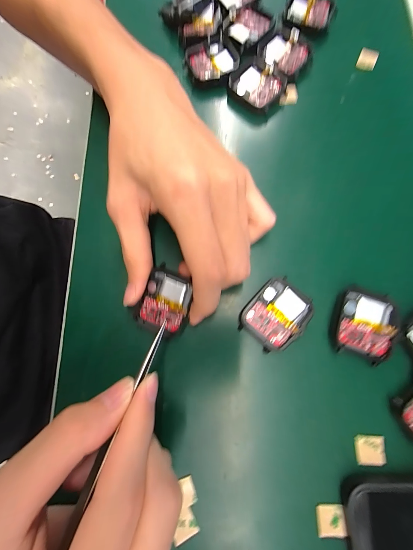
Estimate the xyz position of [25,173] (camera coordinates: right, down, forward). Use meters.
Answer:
(-0.843, -0.473, 1.088)

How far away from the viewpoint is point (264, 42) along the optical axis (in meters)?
0.210

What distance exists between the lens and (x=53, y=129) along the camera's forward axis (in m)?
1.094

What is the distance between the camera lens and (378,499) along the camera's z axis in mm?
135

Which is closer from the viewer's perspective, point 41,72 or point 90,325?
point 90,325

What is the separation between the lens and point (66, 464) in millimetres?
98

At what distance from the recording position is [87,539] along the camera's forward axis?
0.083 m

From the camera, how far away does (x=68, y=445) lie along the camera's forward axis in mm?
99

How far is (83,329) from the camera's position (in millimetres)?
168

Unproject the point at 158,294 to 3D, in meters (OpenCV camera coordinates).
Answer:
(-0.034, 0.014, 0.165)

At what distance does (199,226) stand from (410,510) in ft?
0.642

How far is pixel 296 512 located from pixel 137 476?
11.4 cm

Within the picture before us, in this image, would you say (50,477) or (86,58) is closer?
(50,477)

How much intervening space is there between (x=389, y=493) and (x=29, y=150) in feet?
4.897

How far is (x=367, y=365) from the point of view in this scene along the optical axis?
162 mm

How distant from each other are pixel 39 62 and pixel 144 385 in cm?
166.8

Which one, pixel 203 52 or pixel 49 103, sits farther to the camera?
pixel 49 103

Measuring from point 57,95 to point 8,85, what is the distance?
0.282m

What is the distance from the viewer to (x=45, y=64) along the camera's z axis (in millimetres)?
1124

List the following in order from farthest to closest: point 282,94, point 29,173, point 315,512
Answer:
point 29,173, point 282,94, point 315,512

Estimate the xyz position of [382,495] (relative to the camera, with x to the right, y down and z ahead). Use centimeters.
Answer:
(10.0, 12.6, 13.5)

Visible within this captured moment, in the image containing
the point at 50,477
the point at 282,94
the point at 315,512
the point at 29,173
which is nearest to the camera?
the point at 50,477

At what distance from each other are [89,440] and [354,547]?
0.160 m
